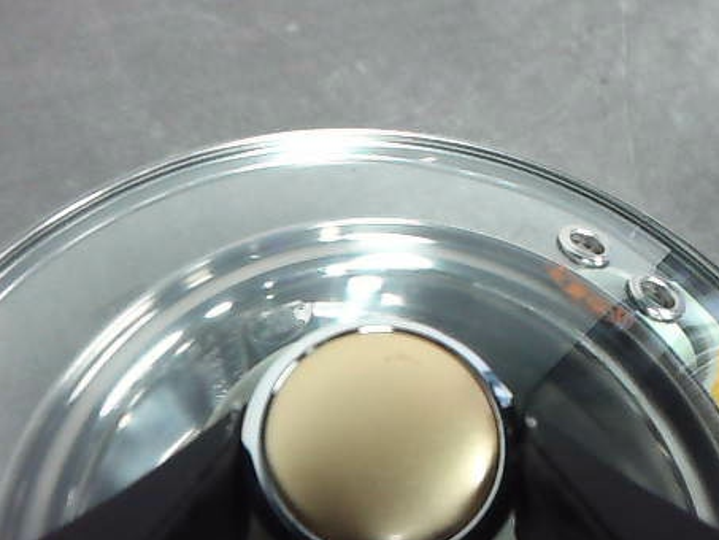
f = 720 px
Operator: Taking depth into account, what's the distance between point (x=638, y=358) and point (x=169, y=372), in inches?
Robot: The distance is about 4.2 inches.
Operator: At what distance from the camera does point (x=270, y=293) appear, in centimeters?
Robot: Somewhere near 17.3 centimeters.
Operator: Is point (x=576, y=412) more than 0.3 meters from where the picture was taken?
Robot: no
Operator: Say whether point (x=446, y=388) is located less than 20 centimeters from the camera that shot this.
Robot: yes
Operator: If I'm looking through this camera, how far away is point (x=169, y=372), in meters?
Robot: 0.162 meters from the camera.
